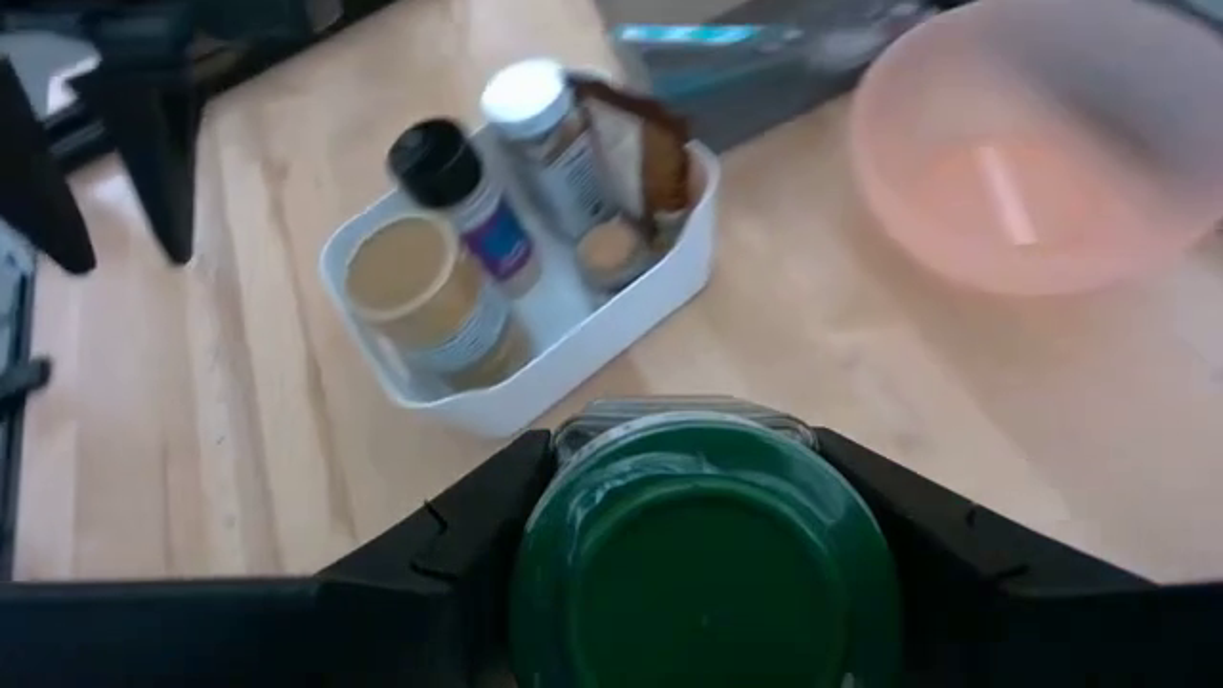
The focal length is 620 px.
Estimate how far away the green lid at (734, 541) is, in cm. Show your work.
Physical size: about 4.1 cm
Edge pixels: (522, 541), (885, 541)
Apparent size = 885 - 522 = 363 px
Distance from the camera = focal length * physical size / apparent size = 620 * 4.1 / 363 = 7.0 cm
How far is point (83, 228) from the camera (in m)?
0.220
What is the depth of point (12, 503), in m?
0.424
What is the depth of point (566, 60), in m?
0.493
